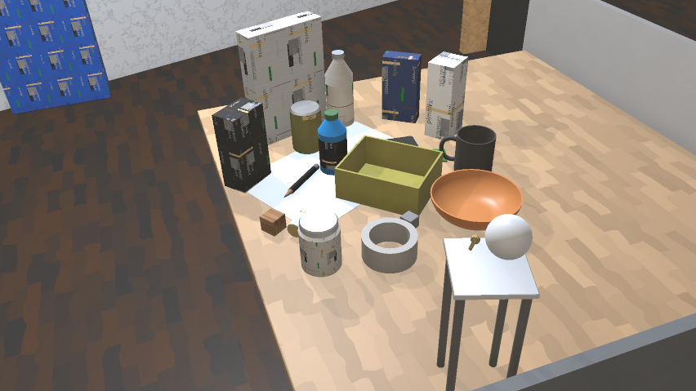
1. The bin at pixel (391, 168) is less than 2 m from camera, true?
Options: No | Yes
Yes
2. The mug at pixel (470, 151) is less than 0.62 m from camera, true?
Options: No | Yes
No
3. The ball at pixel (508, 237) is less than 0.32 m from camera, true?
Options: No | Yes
No
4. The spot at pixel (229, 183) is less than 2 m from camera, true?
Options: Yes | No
Yes
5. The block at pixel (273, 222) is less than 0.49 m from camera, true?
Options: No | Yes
No
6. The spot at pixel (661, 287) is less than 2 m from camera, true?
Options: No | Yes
Yes
